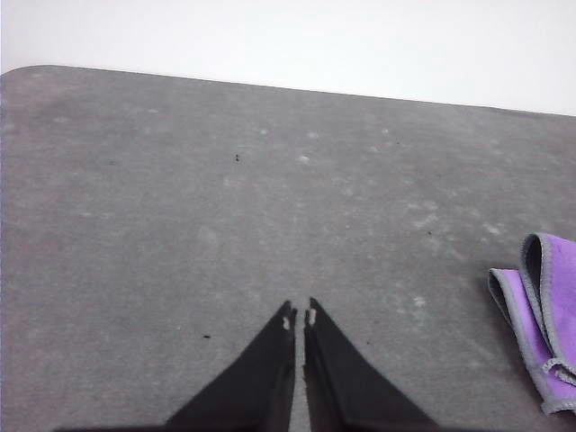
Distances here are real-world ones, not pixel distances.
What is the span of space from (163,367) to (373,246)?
0.640ft

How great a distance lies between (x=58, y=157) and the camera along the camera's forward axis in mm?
412

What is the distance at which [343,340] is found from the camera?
0.326ft

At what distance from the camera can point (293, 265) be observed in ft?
1.047

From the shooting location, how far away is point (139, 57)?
66.3 centimetres

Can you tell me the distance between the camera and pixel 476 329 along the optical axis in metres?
0.286

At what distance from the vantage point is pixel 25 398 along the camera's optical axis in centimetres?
20.6

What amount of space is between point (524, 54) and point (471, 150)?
0.259m

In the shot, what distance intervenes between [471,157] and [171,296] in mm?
434

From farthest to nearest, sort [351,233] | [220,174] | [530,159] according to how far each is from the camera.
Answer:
[530,159] → [220,174] → [351,233]

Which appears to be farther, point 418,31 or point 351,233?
point 418,31

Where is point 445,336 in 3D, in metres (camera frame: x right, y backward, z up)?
(0.098, -0.277, -0.082)

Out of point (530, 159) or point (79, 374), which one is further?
point (530, 159)

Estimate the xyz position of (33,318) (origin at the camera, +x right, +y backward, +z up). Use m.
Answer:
(-0.160, -0.248, -0.062)

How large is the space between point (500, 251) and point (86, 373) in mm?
335

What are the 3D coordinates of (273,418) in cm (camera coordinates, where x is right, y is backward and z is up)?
(-0.5, -7.6, -3.8)

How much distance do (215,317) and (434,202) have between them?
268 millimetres

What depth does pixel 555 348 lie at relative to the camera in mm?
246

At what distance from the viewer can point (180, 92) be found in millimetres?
629

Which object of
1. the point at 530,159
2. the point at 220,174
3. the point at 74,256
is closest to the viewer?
the point at 74,256

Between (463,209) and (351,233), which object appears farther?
(463,209)

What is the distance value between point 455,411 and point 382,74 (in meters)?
0.585

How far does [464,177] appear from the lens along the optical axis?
0.492 m
